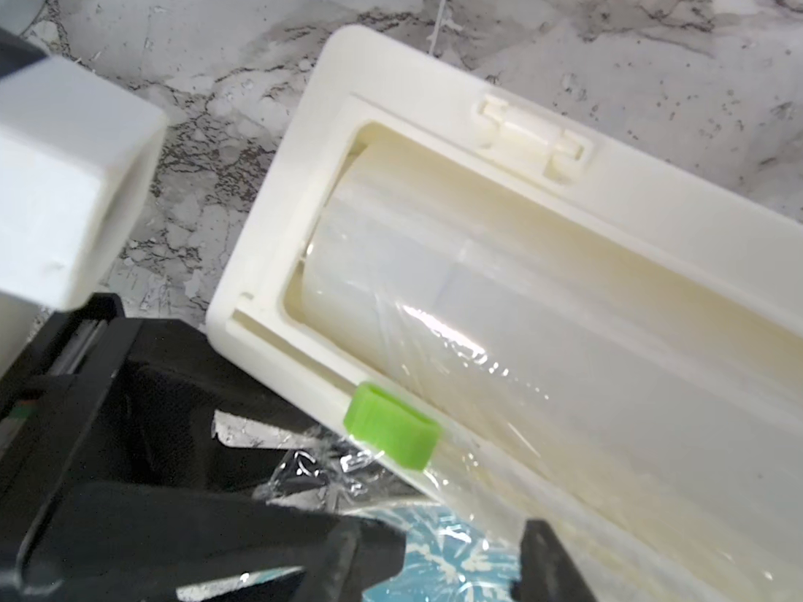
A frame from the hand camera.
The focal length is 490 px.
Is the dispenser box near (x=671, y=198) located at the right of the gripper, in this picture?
Yes
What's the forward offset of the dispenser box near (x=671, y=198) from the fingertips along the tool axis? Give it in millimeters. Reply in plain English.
Looking down the gripper's axis, the fingertips are behind the dispenser box near (x=671, y=198) by 40 millimeters.
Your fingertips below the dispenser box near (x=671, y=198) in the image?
Yes.
